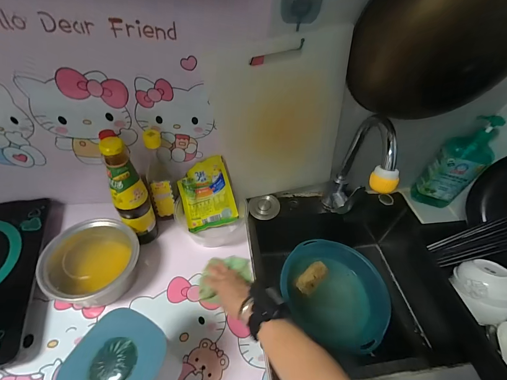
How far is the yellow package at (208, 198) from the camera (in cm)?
62.6
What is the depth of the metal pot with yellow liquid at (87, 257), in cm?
51.1
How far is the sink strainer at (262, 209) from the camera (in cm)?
70.1
